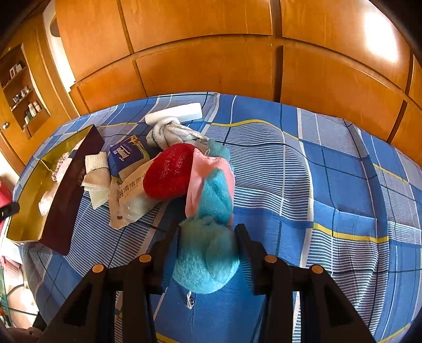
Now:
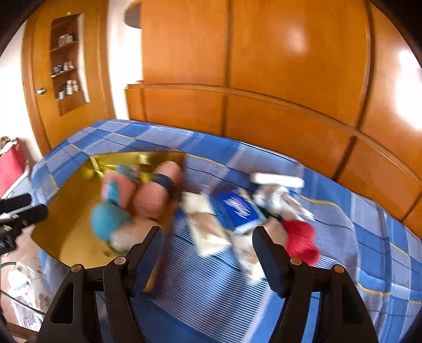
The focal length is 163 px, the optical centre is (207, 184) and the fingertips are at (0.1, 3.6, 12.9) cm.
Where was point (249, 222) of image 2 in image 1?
[132, 163]
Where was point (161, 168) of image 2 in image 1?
[76, 144]
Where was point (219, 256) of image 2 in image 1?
[106, 205]
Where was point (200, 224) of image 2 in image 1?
[86, 177]
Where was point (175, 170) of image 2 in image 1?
[82, 141]
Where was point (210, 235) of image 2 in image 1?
[90, 185]
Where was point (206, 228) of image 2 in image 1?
[90, 180]
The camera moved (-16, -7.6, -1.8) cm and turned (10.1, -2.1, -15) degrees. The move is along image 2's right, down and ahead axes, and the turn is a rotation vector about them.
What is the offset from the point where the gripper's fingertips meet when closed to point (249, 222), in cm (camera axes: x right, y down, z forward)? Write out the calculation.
Match in image 1: (132, 163)
Lens distortion: too large to triangulate
Depth by eye ~ 23.4 cm
Right of the camera ~ 6.3 cm
Down from the camera ~ 5.6 cm
From the fingertips = (right, down, depth) - fingertips = (6.3, 5.6, 23.4) - (0.1, 3.6, 12.9) = (6.2, 2.0, 10.5) cm
Would closing now pinch that exact spot? no
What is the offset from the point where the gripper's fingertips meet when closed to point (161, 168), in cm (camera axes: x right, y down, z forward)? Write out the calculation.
Match in image 1: (76, 144)
Lens distortion: too large to triangulate
Depth by eye ~ 30.8 cm
Right of the camera ~ -8.9 cm
Down from the camera ~ -3.2 cm
From the fingertips = (right, down, depth) - fingertips = (-8.9, -3.2, 30.8) - (0.1, 3.6, 12.9) = (-9.0, -6.8, 17.9) cm
Would closing now pinch that exact spot? no
